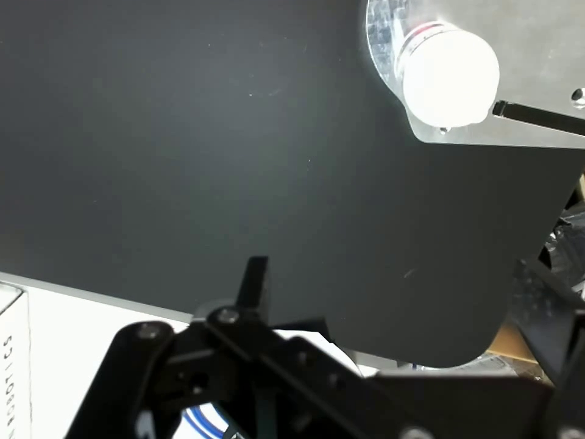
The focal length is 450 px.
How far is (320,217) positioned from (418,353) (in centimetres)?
19.4

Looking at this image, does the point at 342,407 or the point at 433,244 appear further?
the point at 433,244

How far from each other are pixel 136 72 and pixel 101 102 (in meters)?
0.04

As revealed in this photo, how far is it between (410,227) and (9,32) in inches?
15.09

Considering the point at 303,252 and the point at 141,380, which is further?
the point at 303,252

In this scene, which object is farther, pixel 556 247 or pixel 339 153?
pixel 556 247

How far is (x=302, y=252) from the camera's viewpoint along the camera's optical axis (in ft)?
1.45

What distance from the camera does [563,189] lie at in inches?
14.76

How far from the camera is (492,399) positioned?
87 mm

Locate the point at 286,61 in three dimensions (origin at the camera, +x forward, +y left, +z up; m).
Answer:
(0.361, 0.004, 0.127)

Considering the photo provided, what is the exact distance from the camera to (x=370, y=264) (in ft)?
1.43

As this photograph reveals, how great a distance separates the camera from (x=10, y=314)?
0.53 metres

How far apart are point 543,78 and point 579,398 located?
311 mm

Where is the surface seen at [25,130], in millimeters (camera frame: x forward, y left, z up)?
(423, 245, 82)

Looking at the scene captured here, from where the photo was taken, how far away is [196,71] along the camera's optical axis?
375 mm

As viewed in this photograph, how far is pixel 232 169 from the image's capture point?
41.2 centimetres

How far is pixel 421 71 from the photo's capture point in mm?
255
